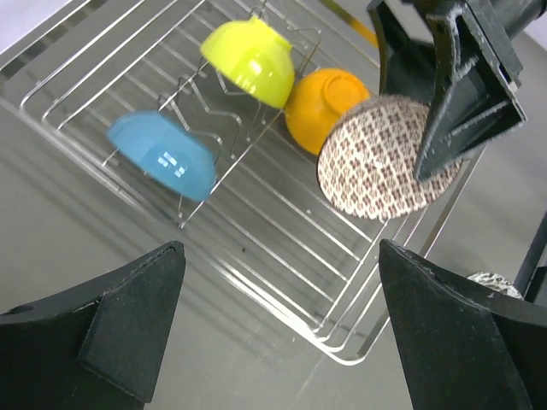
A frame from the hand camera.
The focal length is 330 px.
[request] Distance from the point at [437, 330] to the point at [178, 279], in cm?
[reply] 10.0 centimetres
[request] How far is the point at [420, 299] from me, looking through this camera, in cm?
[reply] 10.4 centimetres
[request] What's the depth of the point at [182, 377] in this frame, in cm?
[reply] 35.9 centimetres
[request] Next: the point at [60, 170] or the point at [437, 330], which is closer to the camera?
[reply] the point at [437, 330]
